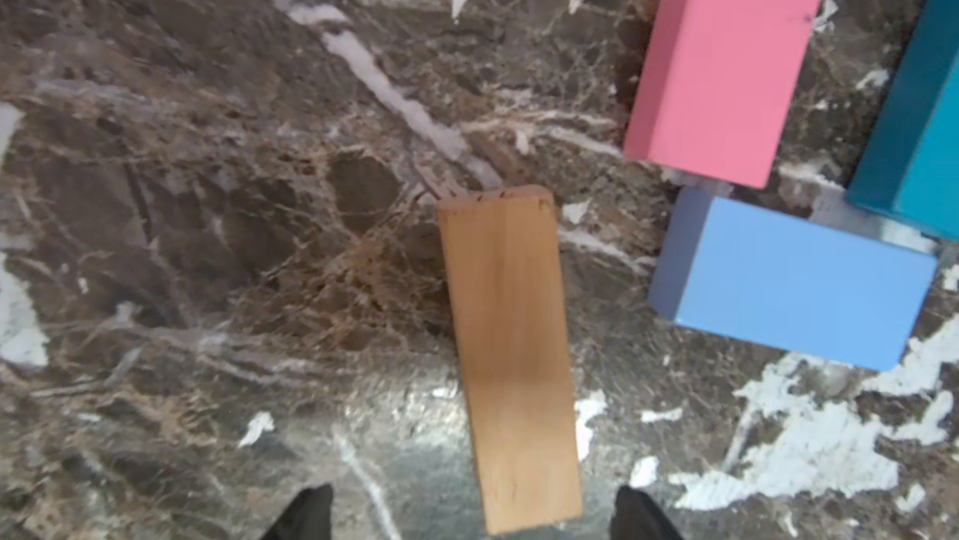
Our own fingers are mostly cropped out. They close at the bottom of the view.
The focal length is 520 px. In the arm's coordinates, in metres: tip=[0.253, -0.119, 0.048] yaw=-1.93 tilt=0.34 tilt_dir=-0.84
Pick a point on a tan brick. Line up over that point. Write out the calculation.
Tan brick: at (509, 355)
Spot straight below the gripper: (449, 409)
Error right in the picture ≈ 0.012 m
Error up in the picture ≈ 0.019 m
Picture right, in the arm's axes = (cos(yaw), sin(yaw)) = (cos(-1.93), sin(-1.93)) = (-0.352, -0.936)
Picture up, in the arm's axes = (-sin(yaw), cos(yaw)) = (0.936, -0.352)
Move = error right × picture right + error up × picture up = 0.012 × (-0.352, -0.936) + 0.019 × (0.936, -0.352) = (0.014, -0.018) m
Goal = tip + move = (0.253, -0.119) + (0.014, -0.018) = (0.267, -0.137) m
Distance to move = √(0.014² + (-0.018)²) = 0.023 m
Lined up before the move (within 0.02 m)? 0.023 ≥ 0.02, so no
